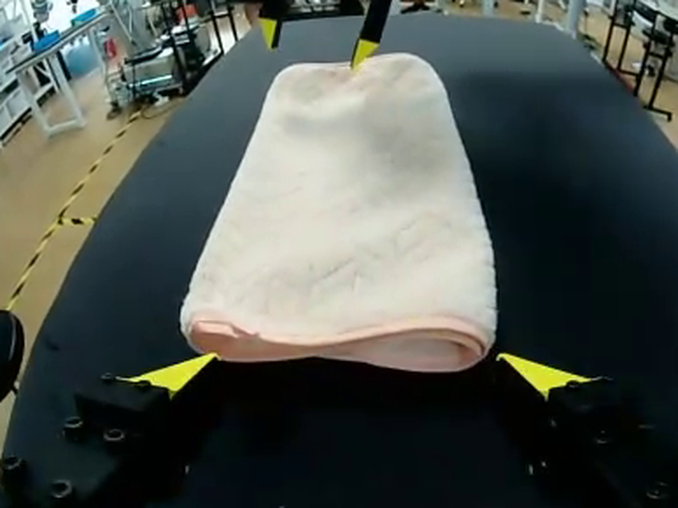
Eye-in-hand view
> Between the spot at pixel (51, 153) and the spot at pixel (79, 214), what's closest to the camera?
the spot at pixel (79, 214)
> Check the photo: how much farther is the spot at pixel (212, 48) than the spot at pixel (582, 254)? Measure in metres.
1.959 m
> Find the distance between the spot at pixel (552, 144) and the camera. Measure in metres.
0.327 m
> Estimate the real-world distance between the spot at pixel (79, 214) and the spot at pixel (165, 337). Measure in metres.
1.687 m
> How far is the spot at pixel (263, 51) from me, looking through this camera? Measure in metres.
0.560 m
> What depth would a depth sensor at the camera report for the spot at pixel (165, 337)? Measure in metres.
0.240 m
